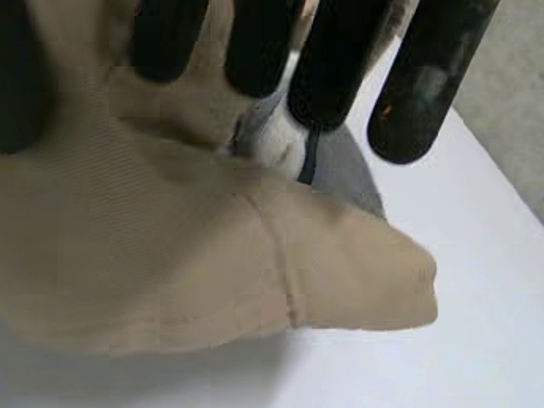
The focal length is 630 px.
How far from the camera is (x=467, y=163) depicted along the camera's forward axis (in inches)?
23.32

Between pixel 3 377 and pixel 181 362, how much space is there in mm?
63

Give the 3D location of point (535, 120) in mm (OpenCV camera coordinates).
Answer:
(261, -84, 645)

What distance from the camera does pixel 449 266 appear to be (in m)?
0.419

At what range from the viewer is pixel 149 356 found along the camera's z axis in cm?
20.1

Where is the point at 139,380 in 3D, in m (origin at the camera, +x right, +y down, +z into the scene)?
(-0.041, 0.054, 0.191)

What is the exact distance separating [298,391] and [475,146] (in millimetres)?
470

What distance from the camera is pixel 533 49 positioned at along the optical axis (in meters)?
0.627

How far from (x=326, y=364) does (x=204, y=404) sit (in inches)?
2.84

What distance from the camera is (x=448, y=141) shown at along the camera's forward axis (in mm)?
591

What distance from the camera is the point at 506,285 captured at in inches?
18.94

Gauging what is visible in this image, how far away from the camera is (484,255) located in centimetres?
48.6

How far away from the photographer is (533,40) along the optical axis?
0.625 meters

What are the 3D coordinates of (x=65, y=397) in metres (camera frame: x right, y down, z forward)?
(-0.057, 0.054, 0.171)

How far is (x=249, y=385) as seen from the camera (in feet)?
0.737
